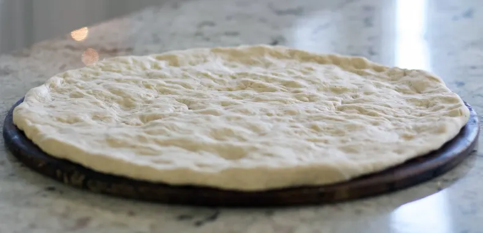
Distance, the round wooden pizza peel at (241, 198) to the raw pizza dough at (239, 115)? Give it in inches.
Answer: 4.3 inches
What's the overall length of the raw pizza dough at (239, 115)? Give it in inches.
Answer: 13.8 inches
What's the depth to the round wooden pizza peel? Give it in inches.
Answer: 24.0 inches
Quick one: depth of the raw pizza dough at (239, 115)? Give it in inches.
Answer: 27.7 inches
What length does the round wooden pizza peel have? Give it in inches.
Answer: 12.4 inches
